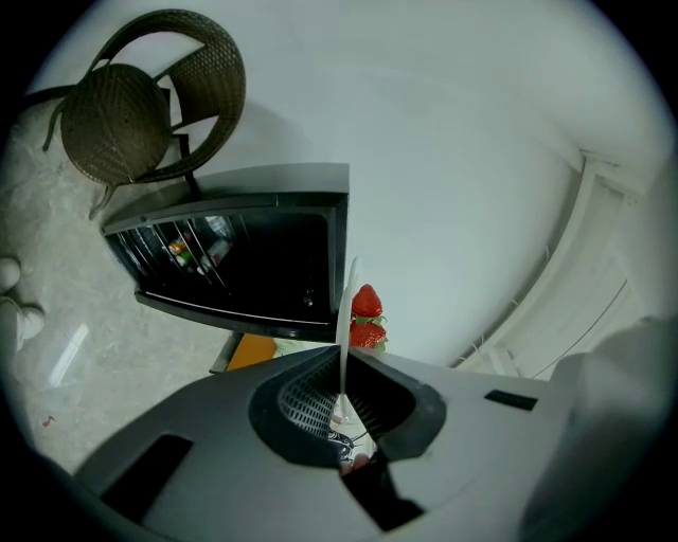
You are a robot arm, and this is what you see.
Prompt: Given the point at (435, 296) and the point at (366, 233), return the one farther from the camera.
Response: The point at (435, 296)

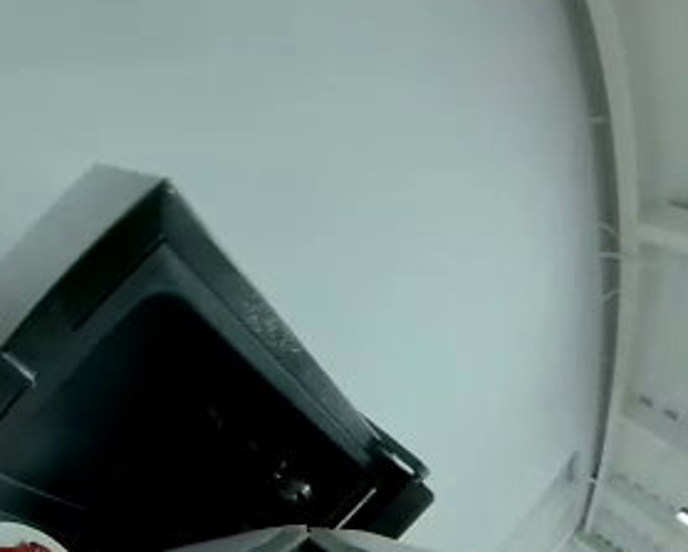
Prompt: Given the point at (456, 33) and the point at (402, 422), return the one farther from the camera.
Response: The point at (402, 422)

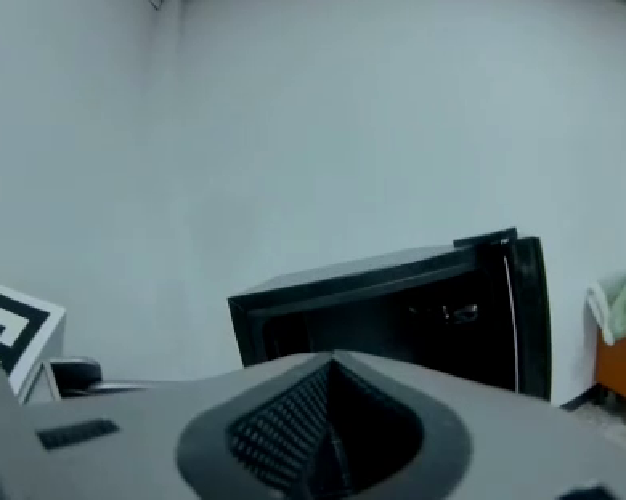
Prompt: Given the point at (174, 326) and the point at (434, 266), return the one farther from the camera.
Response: The point at (174, 326)

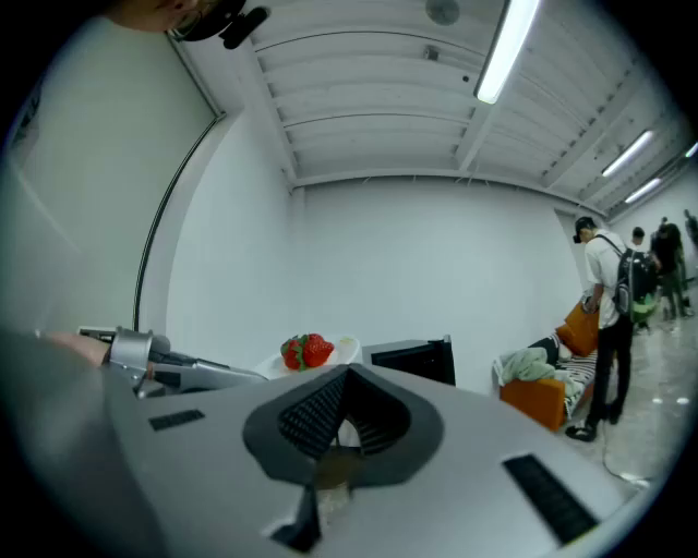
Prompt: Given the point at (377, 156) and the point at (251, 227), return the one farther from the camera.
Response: The point at (377, 156)

